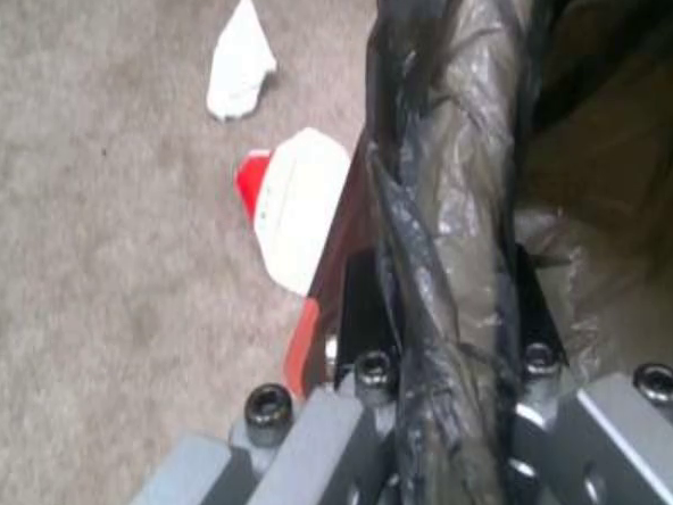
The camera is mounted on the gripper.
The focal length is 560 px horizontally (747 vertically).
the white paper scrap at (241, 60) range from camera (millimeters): 620
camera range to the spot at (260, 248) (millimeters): 506
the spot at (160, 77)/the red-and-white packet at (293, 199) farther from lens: spot at (160, 77)
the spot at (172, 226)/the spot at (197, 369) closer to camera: spot at (197, 369)
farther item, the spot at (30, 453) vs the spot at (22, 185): spot at (22, 185)
